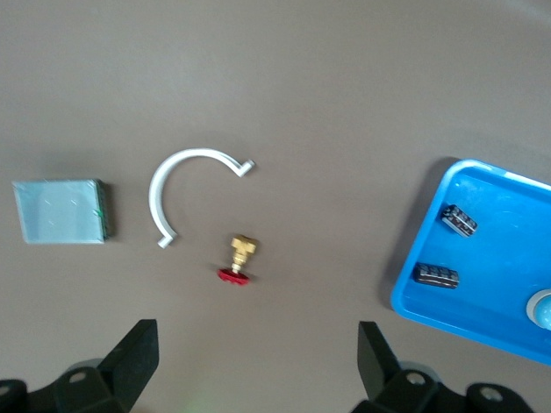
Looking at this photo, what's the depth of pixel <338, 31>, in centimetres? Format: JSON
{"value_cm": 49}
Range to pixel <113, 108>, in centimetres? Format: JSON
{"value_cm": 53}
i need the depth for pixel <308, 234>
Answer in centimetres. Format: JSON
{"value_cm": 55}
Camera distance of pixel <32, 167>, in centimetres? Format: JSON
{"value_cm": 55}
